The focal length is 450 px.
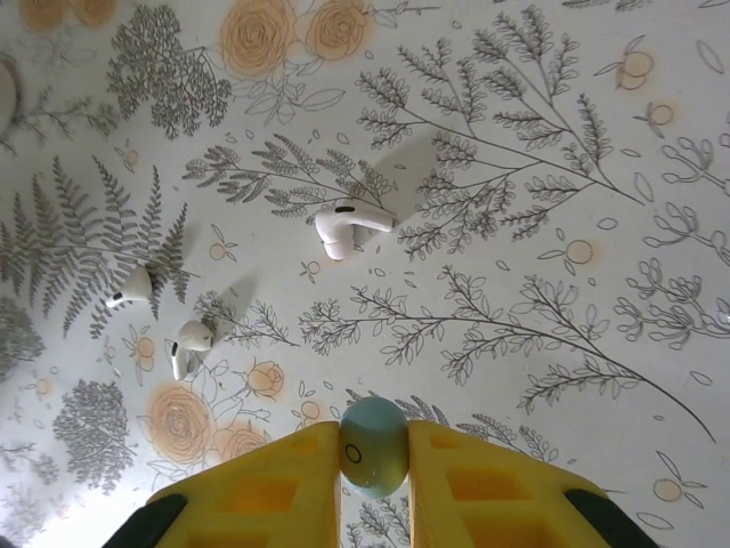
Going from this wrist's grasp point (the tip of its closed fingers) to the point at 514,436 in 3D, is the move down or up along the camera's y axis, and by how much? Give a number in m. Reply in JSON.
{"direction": "down", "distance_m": 0.028}

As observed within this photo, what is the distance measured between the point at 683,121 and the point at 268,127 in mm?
166

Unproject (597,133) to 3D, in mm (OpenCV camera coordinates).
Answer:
(84, -52, 162)

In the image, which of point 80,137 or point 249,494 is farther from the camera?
point 80,137

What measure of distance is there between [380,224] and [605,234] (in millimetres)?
84

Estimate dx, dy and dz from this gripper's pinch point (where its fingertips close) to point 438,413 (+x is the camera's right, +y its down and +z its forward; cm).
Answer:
(2.8, 2.2, 8.9)

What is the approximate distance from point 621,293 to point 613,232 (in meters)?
0.023

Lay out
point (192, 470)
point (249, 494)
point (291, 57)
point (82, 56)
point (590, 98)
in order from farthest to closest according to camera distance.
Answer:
1. point (82, 56)
2. point (192, 470)
3. point (291, 57)
4. point (590, 98)
5. point (249, 494)

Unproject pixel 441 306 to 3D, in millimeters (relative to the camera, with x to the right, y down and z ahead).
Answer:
(30, 13, 181)

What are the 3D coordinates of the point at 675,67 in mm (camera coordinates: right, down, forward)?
(108, -72, 154)

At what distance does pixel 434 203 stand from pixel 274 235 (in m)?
0.075

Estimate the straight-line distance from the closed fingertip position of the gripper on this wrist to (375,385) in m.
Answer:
0.098

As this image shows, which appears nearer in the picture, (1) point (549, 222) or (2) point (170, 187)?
(1) point (549, 222)

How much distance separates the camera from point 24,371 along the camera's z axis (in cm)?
26.1

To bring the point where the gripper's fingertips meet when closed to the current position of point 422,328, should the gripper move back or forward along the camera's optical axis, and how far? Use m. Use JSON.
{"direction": "forward", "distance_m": 0.091}

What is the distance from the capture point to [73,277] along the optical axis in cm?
24.7

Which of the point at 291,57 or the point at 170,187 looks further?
the point at 170,187

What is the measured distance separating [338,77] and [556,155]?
0.098 meters

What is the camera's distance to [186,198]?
22.2 cm

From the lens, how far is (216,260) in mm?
216

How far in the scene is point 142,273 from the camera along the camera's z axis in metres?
0.223

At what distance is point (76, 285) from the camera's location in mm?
246

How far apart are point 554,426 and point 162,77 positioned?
24.4cm

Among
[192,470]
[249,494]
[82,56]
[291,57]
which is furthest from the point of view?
[82,56]

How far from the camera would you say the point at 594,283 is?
16.3 centimetres

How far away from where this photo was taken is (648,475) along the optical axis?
158 millimetres

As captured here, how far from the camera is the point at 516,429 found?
0.172 metres
